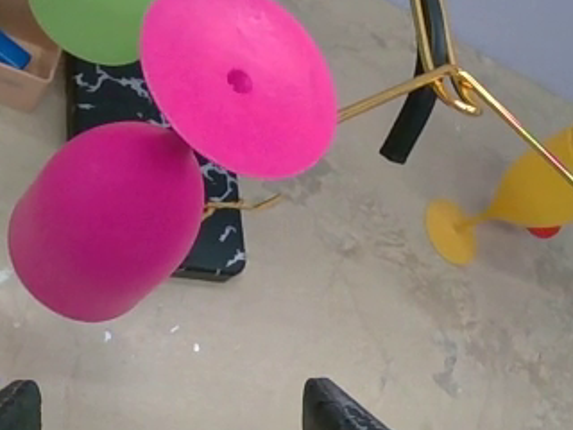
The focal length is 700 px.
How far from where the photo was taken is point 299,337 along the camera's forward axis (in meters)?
0.57

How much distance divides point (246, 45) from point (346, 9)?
0.59m

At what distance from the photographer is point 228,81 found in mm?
235

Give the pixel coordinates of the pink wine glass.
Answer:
(108,215)

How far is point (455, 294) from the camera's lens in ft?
2.37

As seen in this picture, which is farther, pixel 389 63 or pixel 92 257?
pixel 389 63

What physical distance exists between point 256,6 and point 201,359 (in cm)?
32.1

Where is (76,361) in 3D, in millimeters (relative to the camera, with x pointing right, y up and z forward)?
(-141, -98, 448)

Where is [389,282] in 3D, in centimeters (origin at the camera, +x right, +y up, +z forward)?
(9.6, -6.4, 66.8)

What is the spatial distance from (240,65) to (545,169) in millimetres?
470

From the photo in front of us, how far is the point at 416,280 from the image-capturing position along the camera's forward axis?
69.3cm

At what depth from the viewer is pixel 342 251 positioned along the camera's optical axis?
646 mm

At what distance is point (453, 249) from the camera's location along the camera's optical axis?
0.74 m

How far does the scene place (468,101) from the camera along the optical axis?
0.31 m

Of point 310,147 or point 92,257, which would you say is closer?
point 310,147

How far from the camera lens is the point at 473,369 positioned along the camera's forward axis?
0.69m

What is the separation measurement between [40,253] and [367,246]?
0.41 meters

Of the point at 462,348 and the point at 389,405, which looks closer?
the point at 389,405
